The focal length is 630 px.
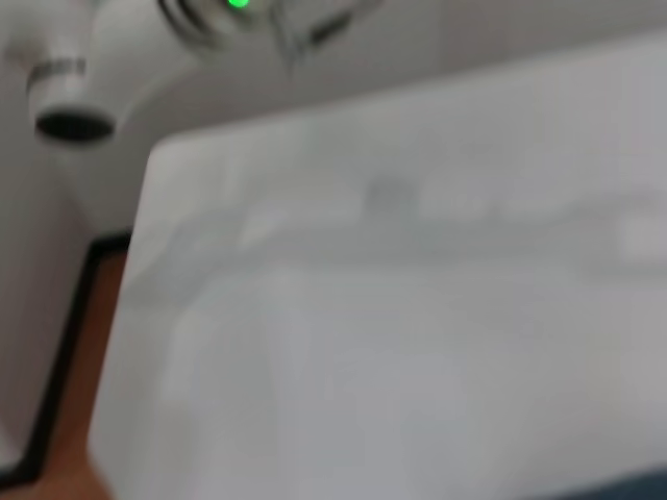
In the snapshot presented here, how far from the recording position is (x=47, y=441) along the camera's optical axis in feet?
4.666

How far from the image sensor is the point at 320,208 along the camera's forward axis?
0.503 meters

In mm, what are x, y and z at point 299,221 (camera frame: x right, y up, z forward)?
(-32, 24, 495)

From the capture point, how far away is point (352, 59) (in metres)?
0.885

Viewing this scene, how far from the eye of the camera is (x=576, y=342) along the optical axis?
0.362 metres

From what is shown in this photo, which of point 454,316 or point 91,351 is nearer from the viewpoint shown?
point 454,316

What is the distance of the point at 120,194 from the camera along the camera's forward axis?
151.8 cm

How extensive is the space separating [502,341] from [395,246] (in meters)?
0.114

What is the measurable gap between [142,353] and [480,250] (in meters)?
0.236

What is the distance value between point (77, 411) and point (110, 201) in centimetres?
50.3

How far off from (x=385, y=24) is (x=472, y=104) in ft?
0.995

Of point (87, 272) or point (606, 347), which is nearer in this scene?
point (606, 347)

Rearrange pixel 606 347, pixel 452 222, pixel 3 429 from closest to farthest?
pixel 606 347 → pixel 452 222 → pixel 3 429

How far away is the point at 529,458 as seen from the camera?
0.310 meters

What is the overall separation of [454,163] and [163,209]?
24.9cm

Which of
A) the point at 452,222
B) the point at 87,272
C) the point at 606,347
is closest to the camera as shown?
the point at 606,347

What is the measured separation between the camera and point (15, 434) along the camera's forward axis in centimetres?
133.5

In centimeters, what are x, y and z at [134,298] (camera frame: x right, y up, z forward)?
(-14.8, -3.4, 45.7)

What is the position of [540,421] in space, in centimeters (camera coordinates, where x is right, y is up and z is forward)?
(10.2, -8.7, 32.5)

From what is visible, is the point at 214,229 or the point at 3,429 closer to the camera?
the point at 214,229

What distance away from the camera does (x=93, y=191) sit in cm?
156.3

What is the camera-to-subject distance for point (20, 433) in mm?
1354

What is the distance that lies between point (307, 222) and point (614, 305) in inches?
8.93
